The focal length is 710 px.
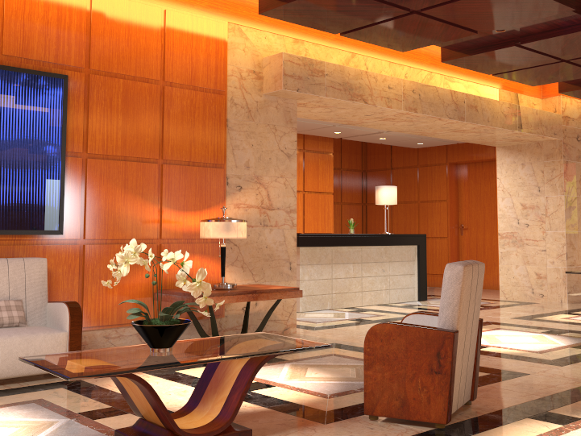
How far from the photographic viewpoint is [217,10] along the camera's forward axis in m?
7.71

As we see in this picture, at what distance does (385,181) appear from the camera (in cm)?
1663

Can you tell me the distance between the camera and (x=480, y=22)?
707 cm

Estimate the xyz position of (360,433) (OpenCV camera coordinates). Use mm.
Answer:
(403, 1226, 4160)

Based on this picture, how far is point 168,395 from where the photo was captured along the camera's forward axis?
5174 mm

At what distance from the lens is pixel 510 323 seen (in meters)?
9.17

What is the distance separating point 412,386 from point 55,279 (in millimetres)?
3628

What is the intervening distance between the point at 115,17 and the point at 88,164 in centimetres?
148

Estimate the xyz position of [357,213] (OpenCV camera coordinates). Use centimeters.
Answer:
(159, -12, 1696)

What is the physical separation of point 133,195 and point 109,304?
1.05 m

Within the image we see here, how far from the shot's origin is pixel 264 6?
6816mm

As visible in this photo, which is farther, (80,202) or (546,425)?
(80,202)

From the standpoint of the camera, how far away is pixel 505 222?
1267 cm

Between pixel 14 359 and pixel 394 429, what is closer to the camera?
pixel 394 429

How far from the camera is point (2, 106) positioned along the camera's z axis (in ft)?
20.2

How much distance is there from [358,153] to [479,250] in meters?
3.81

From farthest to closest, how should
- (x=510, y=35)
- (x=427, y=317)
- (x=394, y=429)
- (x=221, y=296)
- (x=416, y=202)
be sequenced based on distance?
1. (x=416, y=202)
2. (x=510, y=35)
3. (x=221, y=296)
4. (x=427, y=317)
5. (x=394, y=429)

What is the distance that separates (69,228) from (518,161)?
851 cm

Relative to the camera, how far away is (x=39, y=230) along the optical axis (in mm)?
6356

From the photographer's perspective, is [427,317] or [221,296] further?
[221,296]

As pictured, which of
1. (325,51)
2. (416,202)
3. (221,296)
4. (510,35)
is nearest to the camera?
(221,296)

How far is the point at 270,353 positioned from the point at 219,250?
315 cm

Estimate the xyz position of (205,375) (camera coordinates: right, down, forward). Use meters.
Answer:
(-0.51, 0.94, 4.34)
